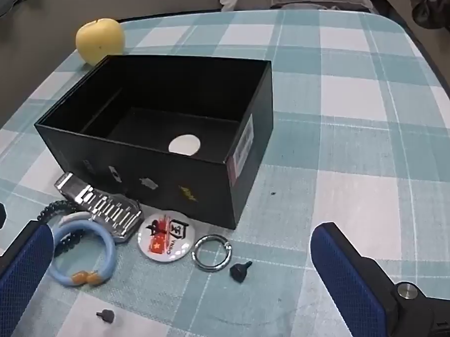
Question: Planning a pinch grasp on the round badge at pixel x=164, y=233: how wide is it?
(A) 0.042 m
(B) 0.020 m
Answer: A

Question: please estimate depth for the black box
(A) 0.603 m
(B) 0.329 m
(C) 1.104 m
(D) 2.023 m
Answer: B

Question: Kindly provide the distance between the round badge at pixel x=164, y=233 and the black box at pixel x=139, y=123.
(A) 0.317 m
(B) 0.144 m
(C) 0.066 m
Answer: B

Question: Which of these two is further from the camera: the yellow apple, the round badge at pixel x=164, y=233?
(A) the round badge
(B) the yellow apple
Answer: B

